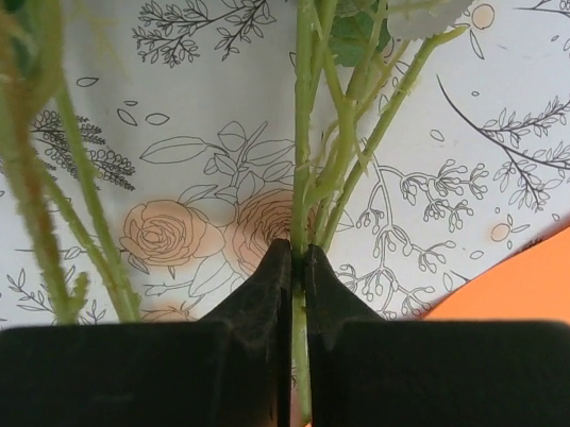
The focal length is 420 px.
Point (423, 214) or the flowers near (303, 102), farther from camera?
Point (423, 214)

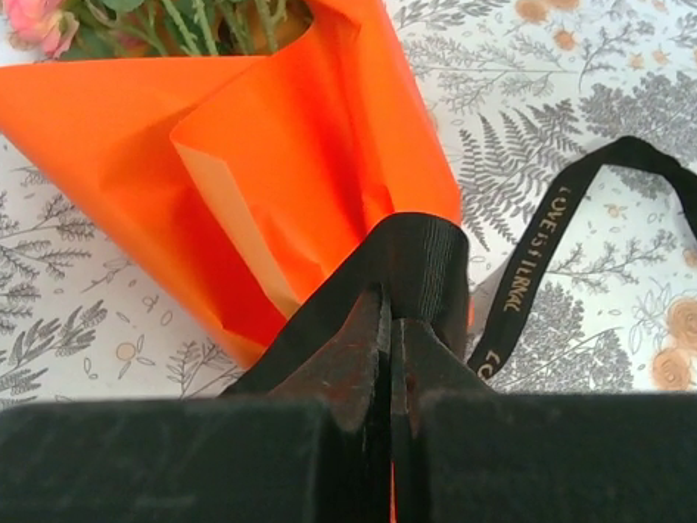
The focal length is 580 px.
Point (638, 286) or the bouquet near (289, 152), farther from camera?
Point (638, 286)

